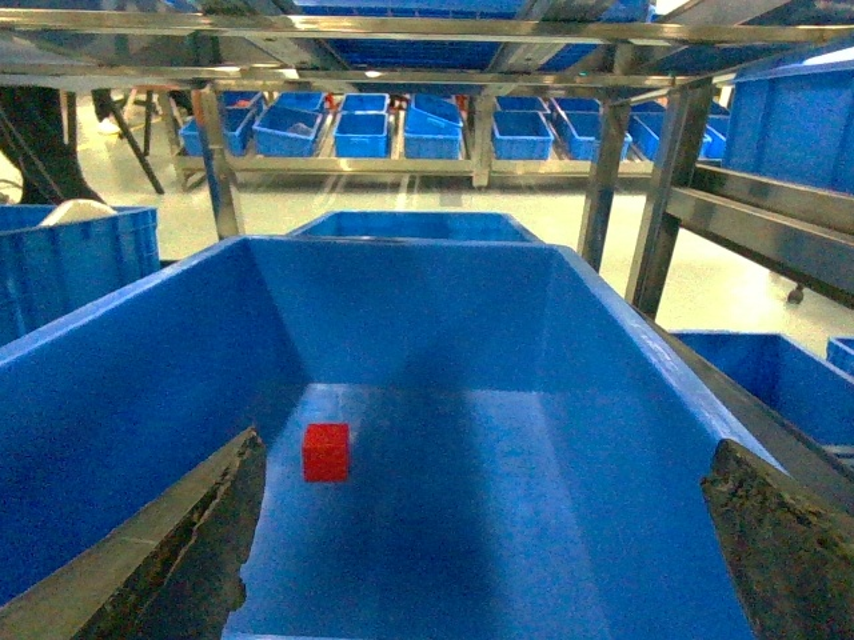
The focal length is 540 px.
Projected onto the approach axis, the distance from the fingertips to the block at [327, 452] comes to 24.9 centimeters.
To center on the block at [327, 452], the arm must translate left.
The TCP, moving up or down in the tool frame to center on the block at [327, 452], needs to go 23.5 centimeters down.
